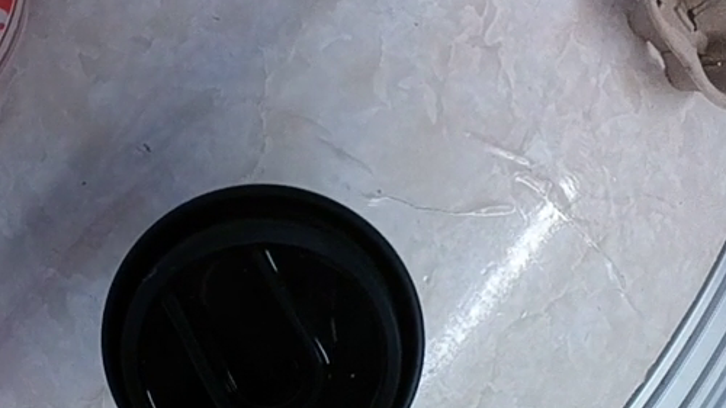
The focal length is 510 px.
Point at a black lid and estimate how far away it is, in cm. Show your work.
Pixel: (263, 320)
Opposite edges: (103, 340), (421, 340)
Apparent size = 421 − 103 = 318 px
Actual size ≈ 8.4 cm
Distance = focal length × actual size ÷ apparent size = 510 × 8.4 ÷ 318 = 13.5 cm
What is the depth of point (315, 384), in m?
0.124
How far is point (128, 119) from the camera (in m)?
0.242
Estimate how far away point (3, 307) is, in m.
0.239
